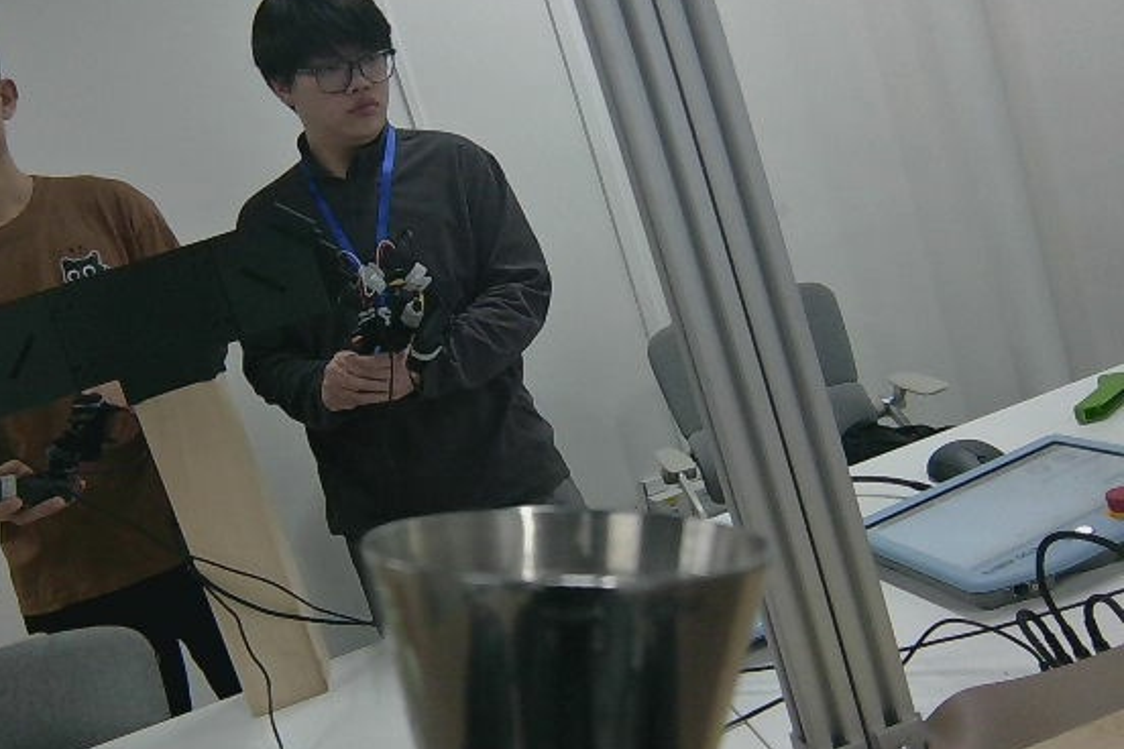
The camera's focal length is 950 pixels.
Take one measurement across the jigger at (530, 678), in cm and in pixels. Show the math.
Physical size ≈ 8.9 cm
Edge pixels: (402, 678), (734, 678)
Apparent size = 734 - 402 = 332 px
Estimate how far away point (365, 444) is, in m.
1.42
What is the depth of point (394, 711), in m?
1.01
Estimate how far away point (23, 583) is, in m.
1.47
